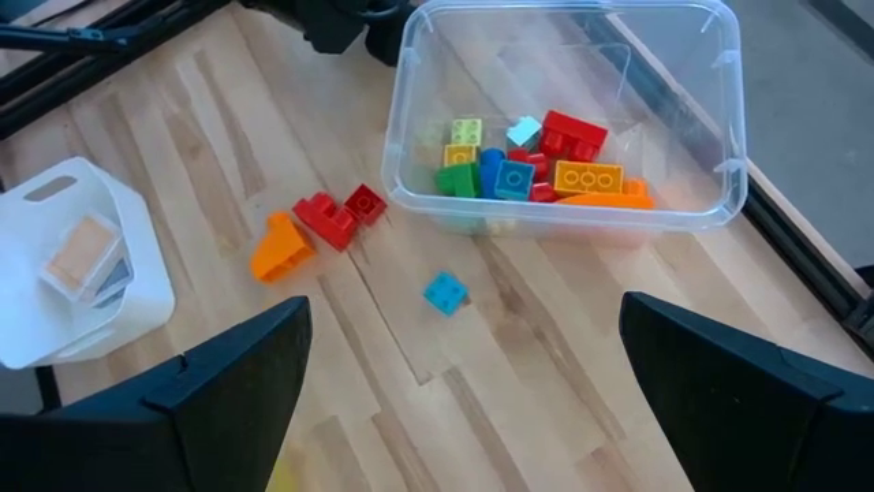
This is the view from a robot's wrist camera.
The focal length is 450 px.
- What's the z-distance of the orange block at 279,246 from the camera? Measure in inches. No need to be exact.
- 18 in
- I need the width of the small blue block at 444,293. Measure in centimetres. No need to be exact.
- 4 cm
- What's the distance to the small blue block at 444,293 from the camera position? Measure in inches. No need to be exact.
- 17 in
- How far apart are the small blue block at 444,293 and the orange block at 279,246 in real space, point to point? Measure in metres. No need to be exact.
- 0.18 m
